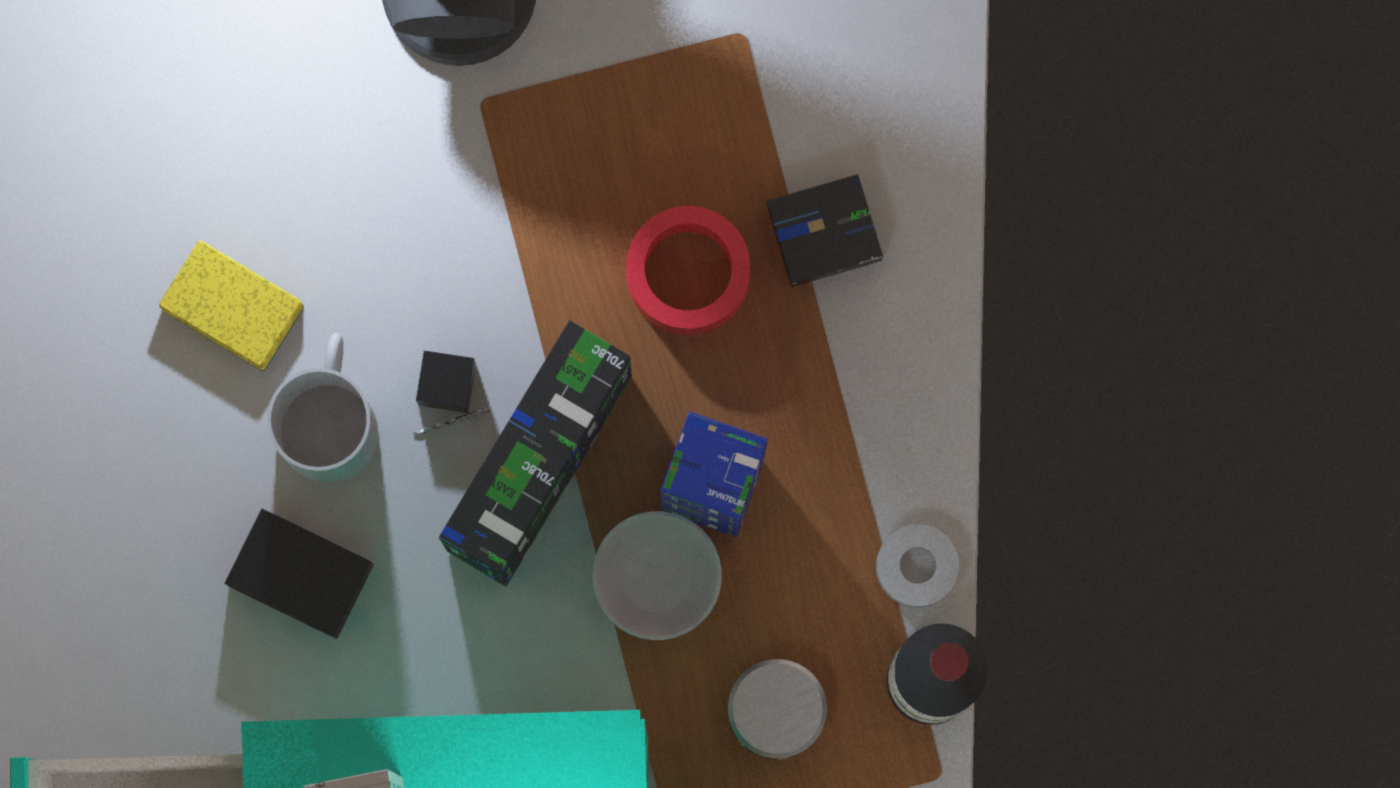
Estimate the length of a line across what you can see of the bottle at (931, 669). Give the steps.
Actual size ≈ 7.4 cm
Edge pixels: (904, 642), (968, 705)
Size in the image = √((968 - 904)² + (705 - 642)²) = 90 px
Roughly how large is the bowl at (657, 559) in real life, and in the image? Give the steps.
Actual size ≈ 11.0 cm
Edge pixels: (657, 511), (657, 639)
Size in the image = 639 - 511 = 128 px
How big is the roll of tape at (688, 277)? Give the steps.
Actual size ≈ 11.1 cm
Edge pixels: (688, 206), (688, 334)
Size in the image = 334 - 206 = 128 px
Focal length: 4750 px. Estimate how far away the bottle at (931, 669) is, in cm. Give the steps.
Depth = focal length · actual size / size in the image = 4750 · 7.4 / 90 = 390.6 cm
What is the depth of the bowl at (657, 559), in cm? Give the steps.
Depth = focal length · actual size / size in the image = 4750 · 11.0 / 128 = 408.2 cm
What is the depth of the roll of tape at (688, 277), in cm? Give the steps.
Depth = focal length · actual size / size in the image = 4750 · 11.1 / 128 = 411.9 cm
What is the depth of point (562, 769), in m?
3.71
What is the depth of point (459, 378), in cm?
409.1
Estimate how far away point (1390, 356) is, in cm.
482.4
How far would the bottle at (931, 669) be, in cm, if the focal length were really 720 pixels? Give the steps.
Depth = focal length · actual size / size in the image = 720 · 7.4 / 90 = 59.2 cm
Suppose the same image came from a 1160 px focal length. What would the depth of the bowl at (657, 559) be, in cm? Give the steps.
Depth = focal length · actual size / size in the image = 1160 · 11.0 / 128 = 99.7 cm
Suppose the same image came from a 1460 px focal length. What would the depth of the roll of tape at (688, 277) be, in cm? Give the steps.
Depth = focal length · actual size / size in the image = 1460 · 11.1 / 128 = 126.6 cm
